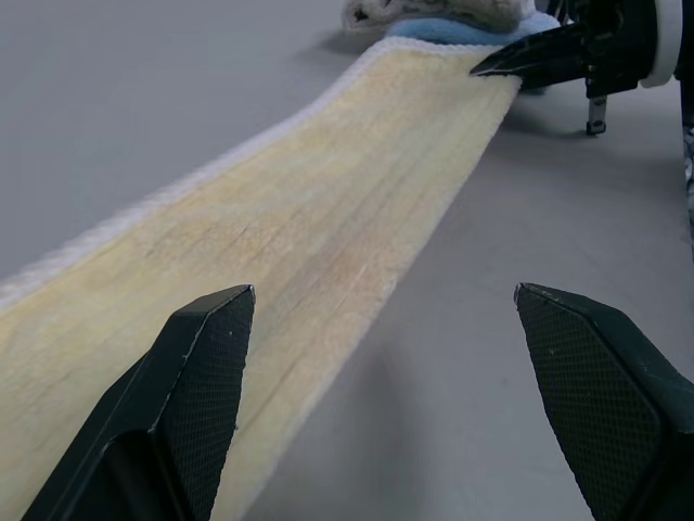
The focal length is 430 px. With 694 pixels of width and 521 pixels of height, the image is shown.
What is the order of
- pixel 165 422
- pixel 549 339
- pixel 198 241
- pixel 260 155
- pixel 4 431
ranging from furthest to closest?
pixel 260 155 > pixel 198 241 > pixel 4 431 > pixel 549 339 > pixel 165 422

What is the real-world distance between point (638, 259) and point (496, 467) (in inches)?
5.45

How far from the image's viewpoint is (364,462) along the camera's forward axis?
125 mm

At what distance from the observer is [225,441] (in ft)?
0.258

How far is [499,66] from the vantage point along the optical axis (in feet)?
0.922

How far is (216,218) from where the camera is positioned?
195mm

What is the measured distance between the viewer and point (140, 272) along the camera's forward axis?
0.556 ft

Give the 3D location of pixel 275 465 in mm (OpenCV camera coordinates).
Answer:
(-20, 57, 118)

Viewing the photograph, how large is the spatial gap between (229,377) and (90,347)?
8.5cm

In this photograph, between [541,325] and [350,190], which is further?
[350,190]

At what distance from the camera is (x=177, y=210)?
20.0 cm

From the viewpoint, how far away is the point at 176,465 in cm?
6.0

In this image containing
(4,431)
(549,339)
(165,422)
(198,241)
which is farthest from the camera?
(198,241)

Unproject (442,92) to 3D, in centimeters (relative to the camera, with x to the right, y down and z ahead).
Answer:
(6.4, -11.4, 28.6)

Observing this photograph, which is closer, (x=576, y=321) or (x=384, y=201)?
(x=576, y=321)

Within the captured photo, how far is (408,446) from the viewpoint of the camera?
5.13 inches

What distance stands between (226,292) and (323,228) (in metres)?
0.100

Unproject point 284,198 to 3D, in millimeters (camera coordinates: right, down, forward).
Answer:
(-31, -31, 209)

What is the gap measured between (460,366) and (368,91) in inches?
8.27

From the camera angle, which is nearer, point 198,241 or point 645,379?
point 645,379

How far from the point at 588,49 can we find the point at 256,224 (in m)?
0.221

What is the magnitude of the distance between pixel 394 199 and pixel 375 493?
0.136 metres

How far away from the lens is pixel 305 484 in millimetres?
117
